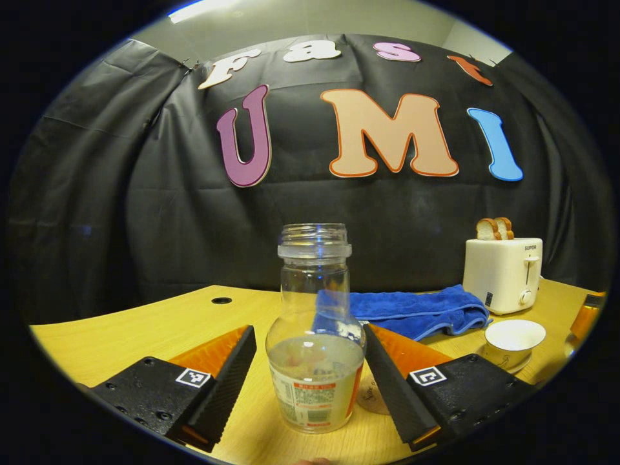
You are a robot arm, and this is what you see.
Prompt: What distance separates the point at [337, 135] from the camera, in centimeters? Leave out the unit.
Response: 52.1

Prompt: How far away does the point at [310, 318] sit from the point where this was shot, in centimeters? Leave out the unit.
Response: 10.2

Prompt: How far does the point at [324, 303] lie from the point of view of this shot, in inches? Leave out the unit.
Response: 4.0

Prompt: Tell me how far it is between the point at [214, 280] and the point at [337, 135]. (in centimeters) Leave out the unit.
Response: 66.6

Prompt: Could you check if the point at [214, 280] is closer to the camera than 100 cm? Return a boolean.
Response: True

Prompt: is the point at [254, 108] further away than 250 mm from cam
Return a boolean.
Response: True

